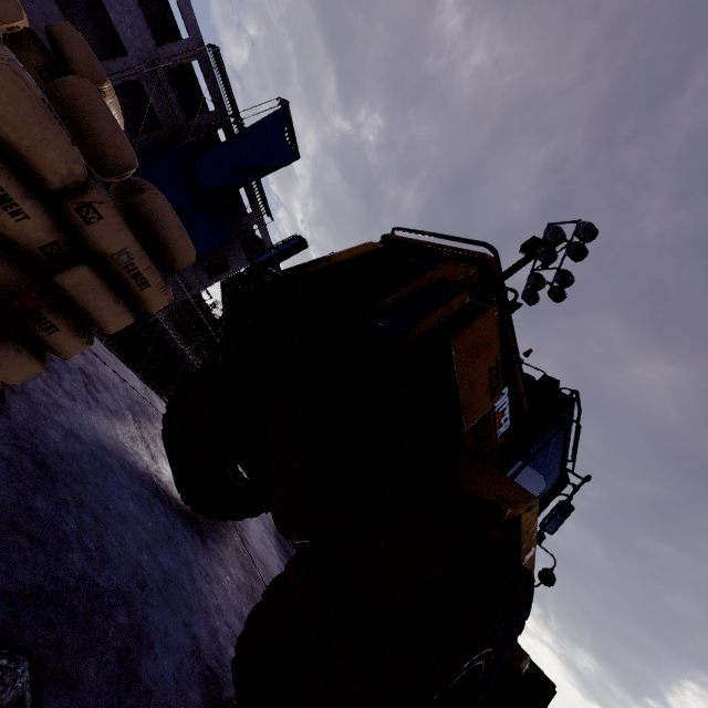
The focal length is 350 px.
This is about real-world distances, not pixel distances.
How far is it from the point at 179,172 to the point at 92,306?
1126 inches

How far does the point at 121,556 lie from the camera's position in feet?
7.02

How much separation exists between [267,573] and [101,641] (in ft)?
12.9

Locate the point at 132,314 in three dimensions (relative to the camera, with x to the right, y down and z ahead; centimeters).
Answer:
(-106, -19, 169)

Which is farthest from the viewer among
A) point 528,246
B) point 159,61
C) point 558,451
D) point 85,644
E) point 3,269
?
point 159,61

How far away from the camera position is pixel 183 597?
249 cm

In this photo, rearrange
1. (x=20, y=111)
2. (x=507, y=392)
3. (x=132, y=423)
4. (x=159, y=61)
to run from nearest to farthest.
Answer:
(x=20, y=111) → (x=507, y=392) → (x=132, y=423) → (x=159, y=61)

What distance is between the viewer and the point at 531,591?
2.23 metres

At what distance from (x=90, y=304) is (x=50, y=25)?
1894 millimetres

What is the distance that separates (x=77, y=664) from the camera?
1416mm

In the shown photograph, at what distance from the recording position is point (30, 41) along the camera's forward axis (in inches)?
79.4

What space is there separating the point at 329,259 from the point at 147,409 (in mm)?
3511

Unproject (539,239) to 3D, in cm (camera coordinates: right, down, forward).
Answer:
(589, -364, 1126)

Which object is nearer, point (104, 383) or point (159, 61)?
point (104, 383)

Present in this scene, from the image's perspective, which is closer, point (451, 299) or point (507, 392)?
point (451, 299)

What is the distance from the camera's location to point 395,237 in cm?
323

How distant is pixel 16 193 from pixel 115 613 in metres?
1.95

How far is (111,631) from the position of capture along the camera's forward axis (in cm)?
169

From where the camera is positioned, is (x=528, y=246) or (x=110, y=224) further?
(x=528, y=246)

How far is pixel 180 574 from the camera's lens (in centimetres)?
269

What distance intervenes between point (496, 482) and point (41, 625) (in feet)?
7.47

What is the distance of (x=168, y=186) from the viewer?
24.9 metres

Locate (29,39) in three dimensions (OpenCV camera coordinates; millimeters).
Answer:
(-1847, -1790, 2014)
